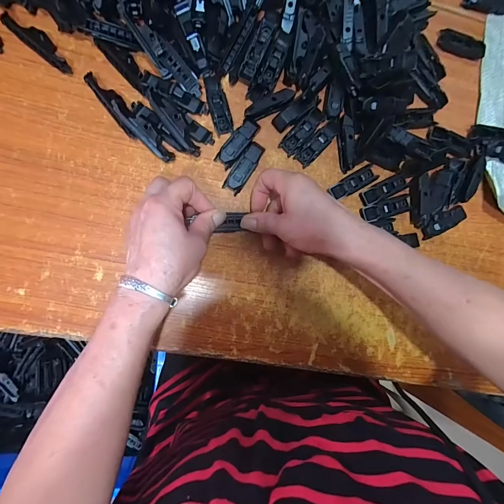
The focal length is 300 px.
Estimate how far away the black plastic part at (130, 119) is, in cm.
32.5
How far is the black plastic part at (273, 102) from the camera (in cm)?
34.6
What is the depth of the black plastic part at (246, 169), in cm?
34.9
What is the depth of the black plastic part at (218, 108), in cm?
34.6
